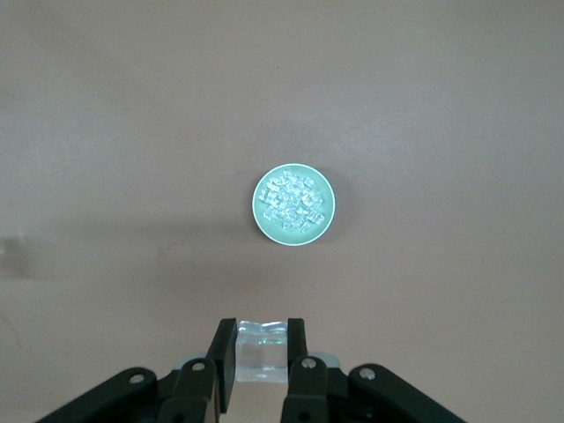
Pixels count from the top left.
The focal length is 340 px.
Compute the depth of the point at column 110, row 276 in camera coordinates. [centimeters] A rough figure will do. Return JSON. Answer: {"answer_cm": 64}
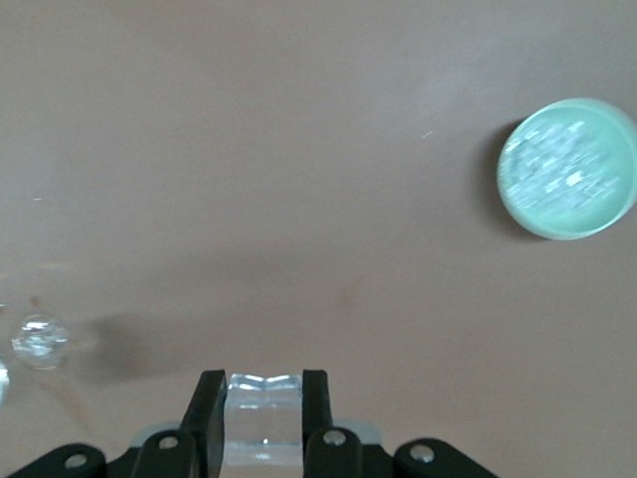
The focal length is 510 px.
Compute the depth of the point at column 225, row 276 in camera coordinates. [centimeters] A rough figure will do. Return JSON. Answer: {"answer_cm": 60}
